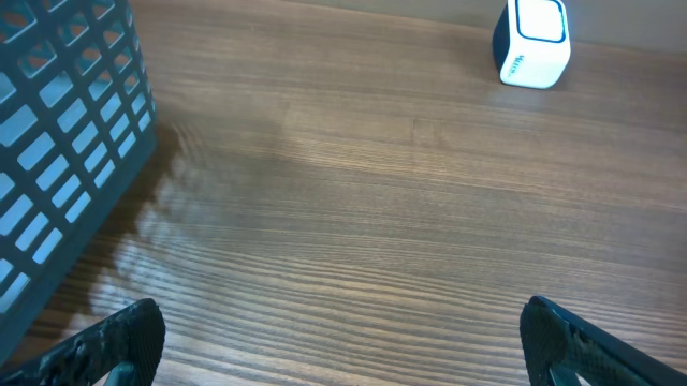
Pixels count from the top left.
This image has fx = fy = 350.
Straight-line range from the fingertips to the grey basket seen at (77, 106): 10 inches.
